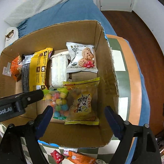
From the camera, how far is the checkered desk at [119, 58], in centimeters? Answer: 20.7 centimeters
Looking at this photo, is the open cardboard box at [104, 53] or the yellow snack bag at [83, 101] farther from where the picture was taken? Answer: the yellow snack bag
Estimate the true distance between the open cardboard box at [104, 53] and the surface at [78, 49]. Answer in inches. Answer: 2.9 inches
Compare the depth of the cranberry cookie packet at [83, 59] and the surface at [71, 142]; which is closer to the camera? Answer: the surface at [71, 142]
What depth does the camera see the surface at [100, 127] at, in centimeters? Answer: 15.9 centimeters
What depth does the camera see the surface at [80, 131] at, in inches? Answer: 6.0 inches
